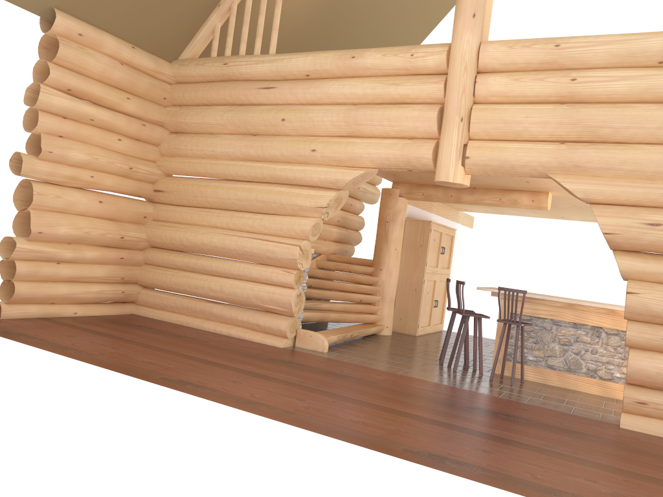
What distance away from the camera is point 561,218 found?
554 inches

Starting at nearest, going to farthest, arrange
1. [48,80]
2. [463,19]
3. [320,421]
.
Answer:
1. [320,421]
2. [463,19]
3. [48,80]

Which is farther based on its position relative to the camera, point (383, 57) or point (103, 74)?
point (103, 74)

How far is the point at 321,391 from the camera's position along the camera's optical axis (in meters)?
6.15

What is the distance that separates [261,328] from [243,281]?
0.82m

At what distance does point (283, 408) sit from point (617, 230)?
4.19 meters

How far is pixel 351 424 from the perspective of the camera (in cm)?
511

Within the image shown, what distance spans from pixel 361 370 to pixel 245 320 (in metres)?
2.21

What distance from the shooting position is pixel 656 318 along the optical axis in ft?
20.7

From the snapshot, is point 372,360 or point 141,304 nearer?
point 372,360

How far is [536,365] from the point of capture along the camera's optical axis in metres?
8.45

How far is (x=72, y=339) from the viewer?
7.16 meters

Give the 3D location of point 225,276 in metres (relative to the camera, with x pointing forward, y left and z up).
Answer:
(9.16, 1.69, -0.44)

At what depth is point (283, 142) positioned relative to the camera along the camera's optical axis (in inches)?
344

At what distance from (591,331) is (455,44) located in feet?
14.5

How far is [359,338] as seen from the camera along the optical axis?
10.4 meters

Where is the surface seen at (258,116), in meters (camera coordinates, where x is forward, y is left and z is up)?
(8.97, 1.14, 2.06)

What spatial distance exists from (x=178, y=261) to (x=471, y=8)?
5.87 meters

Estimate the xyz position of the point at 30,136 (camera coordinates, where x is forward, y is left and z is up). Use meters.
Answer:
(8.22, 4.30, 1.61)

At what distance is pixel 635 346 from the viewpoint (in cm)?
641

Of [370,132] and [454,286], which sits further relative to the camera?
[454,286]

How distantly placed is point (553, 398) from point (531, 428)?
180cm

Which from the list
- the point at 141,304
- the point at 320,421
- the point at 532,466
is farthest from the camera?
the point at 141,304
